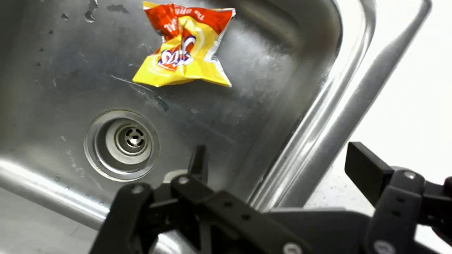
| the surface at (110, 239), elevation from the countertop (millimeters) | 181 |
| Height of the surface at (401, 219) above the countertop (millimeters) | 180 |
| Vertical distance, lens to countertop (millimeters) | 251 |
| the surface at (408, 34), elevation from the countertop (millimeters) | 0 |
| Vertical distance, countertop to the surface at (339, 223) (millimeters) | 174 |
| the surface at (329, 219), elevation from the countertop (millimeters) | 172 |
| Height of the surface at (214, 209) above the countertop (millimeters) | 171 |
